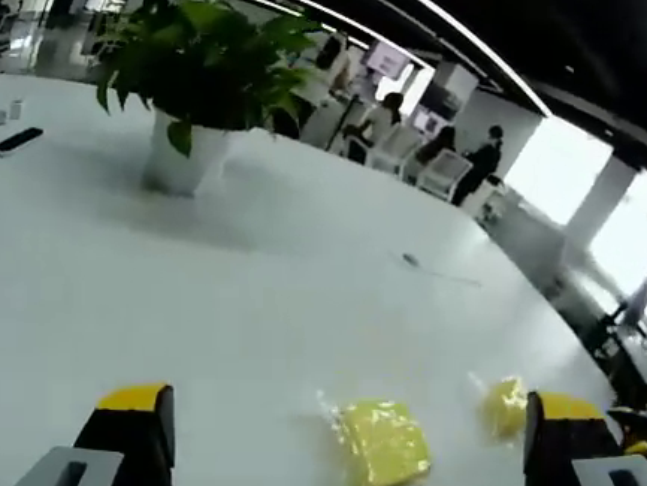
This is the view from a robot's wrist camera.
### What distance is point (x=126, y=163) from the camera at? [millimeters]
472 millimeters

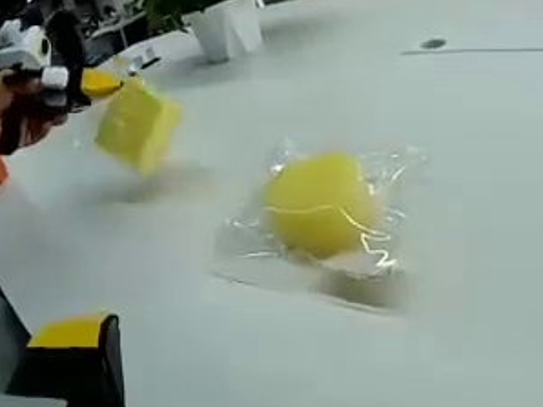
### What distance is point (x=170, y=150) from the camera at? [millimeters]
521 millimeters

